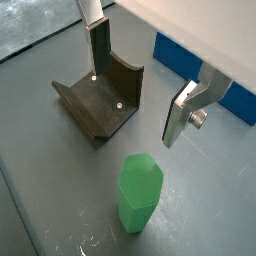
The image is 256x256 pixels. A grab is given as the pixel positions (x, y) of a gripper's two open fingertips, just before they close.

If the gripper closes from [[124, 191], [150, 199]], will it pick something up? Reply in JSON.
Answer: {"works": false, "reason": "too_narrow"}

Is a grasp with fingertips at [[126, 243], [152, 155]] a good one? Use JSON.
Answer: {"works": true}

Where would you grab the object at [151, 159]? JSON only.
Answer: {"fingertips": [[111, 180], [166, 206]]}

